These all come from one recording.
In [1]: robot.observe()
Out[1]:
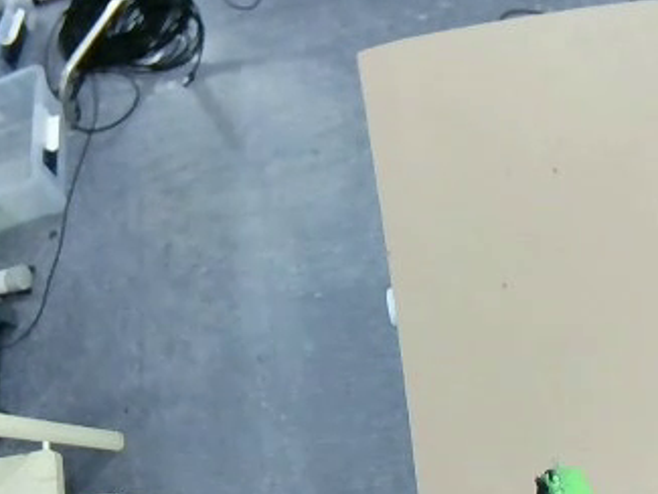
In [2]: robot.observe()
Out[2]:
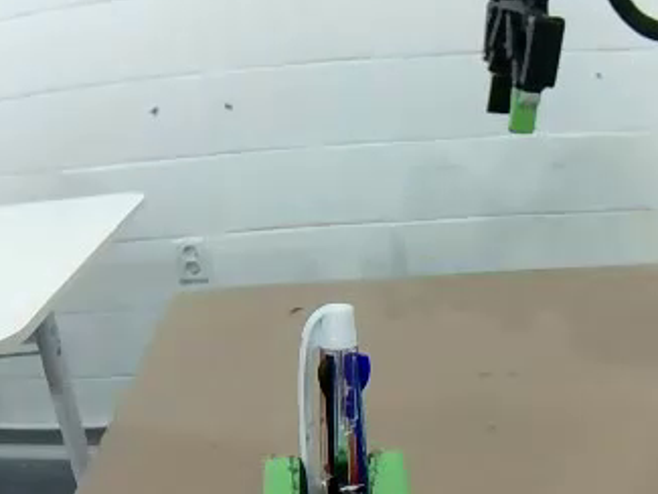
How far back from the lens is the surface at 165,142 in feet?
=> 5.6 feet.
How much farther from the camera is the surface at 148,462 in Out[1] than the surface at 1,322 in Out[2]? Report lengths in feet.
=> 2.1 feet.
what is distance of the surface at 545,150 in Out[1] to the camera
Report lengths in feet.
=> 1.7 feet.
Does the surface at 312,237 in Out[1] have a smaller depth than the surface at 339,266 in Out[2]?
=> Yes.
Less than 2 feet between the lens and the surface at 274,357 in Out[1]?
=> No.
